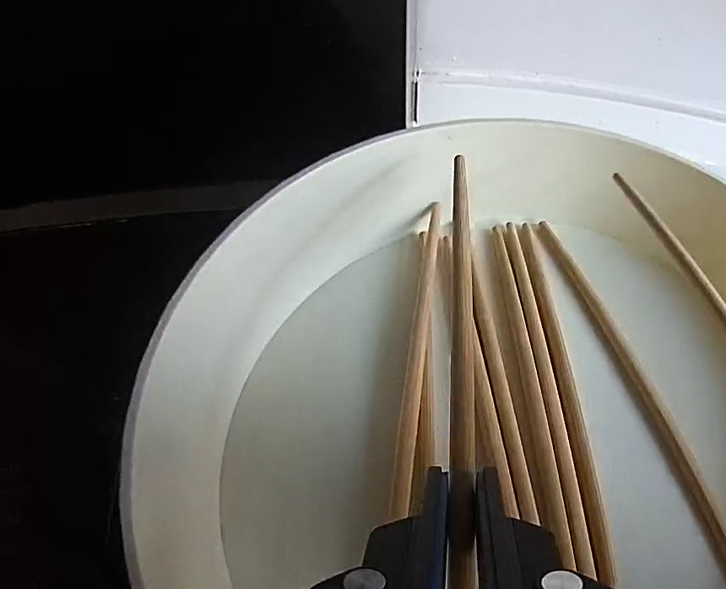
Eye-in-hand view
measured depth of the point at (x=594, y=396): 7.6in
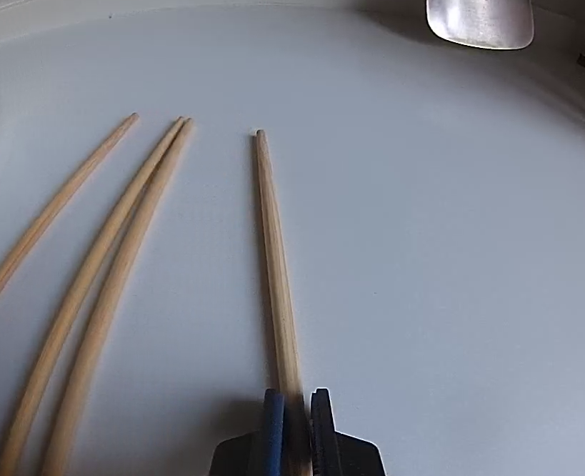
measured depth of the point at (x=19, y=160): 8.3in
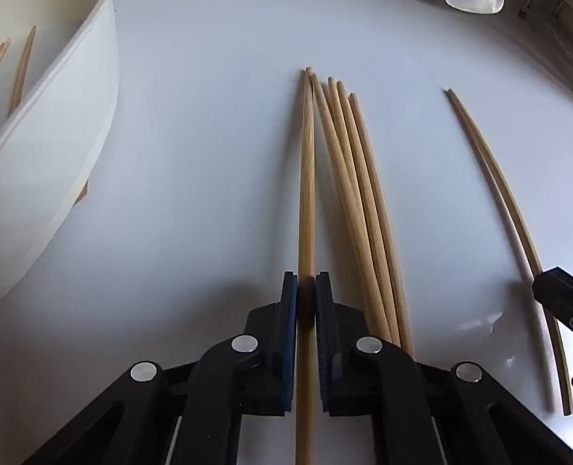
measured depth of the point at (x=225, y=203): 6.2in
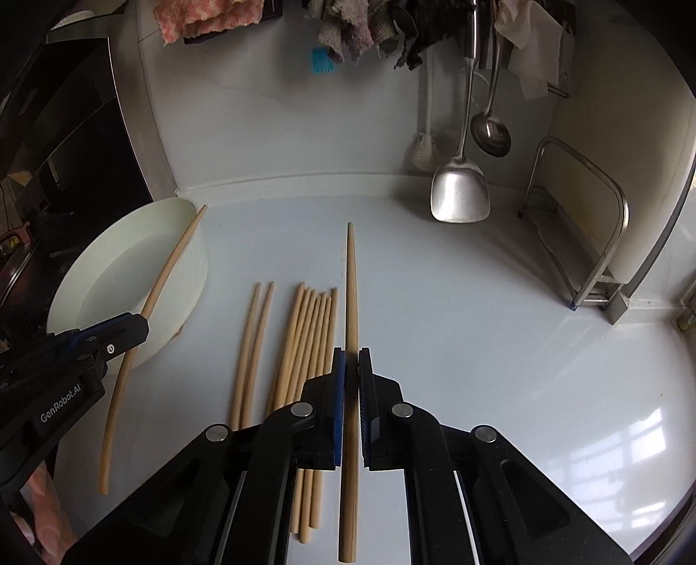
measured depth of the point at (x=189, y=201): 11.9in
